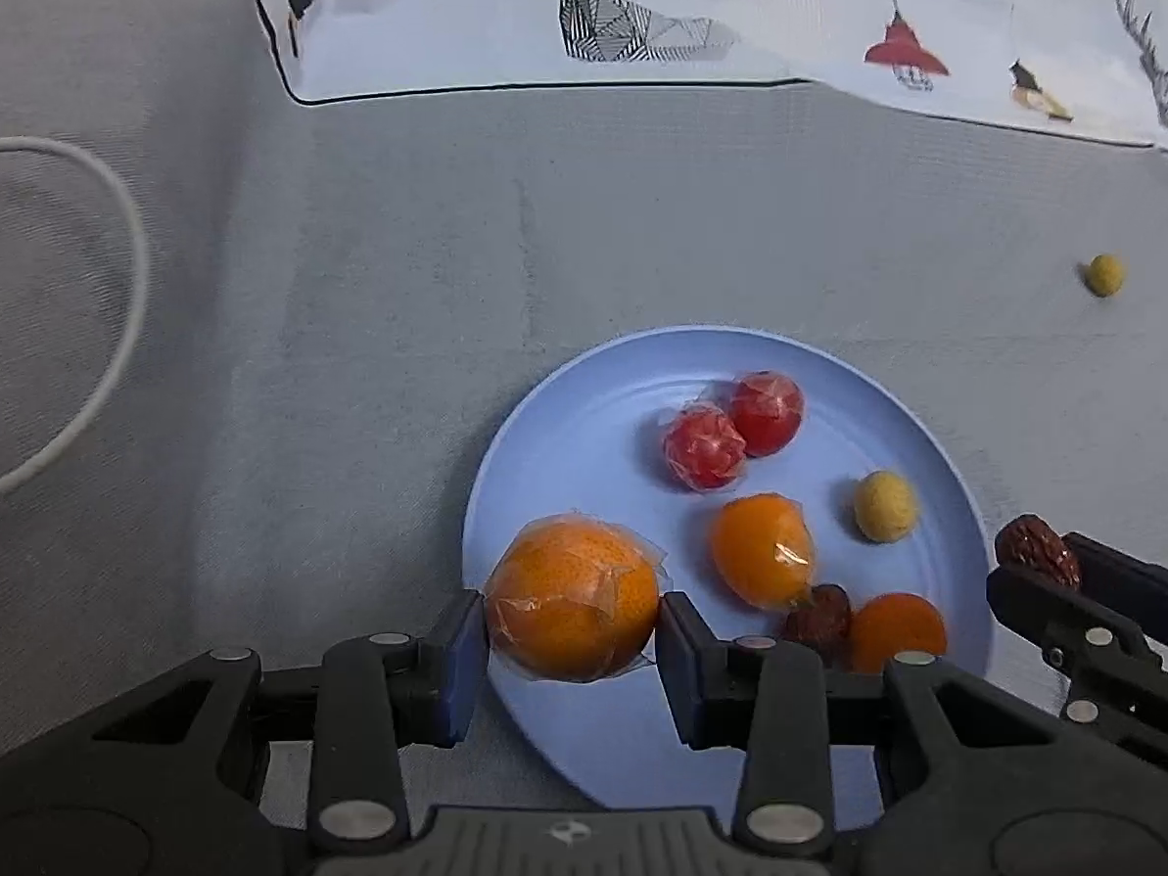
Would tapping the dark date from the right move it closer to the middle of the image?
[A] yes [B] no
[A]
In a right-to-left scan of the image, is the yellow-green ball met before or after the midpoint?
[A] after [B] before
[B]
